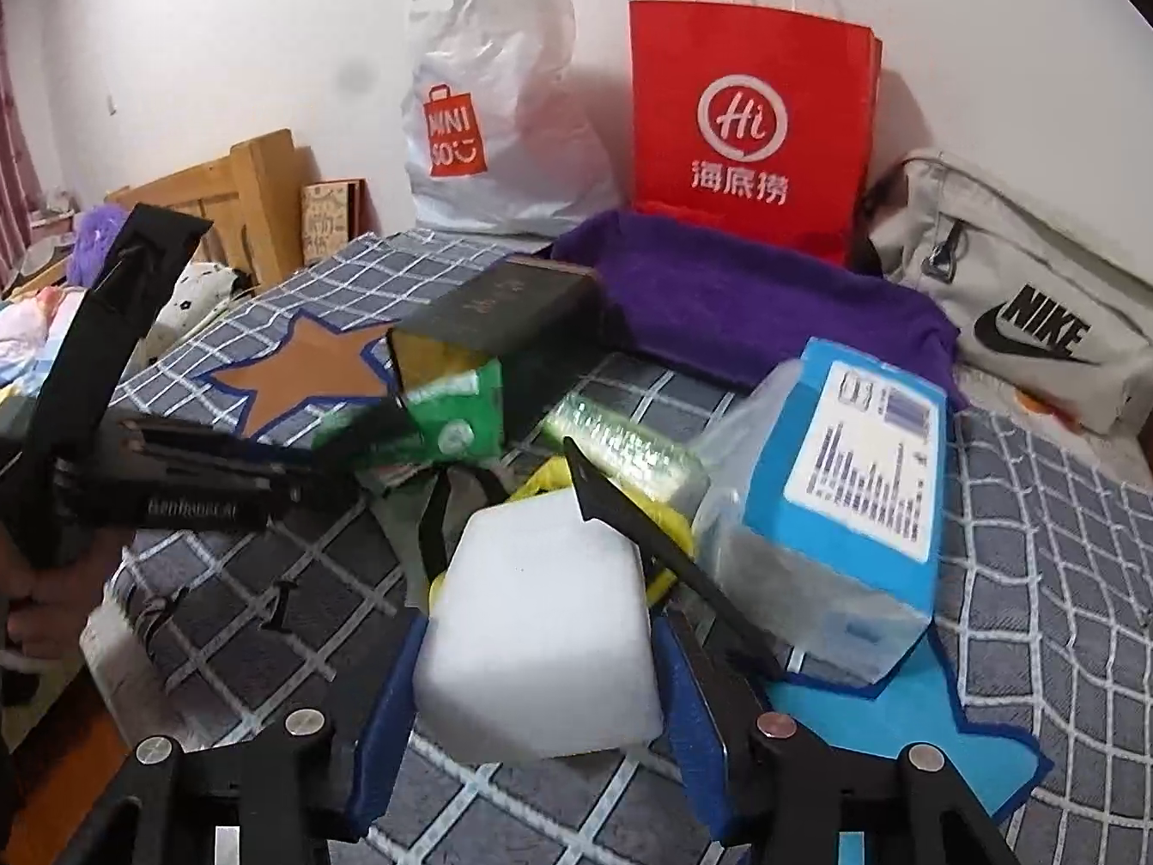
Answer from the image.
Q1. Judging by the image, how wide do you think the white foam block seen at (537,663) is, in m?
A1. 0.046

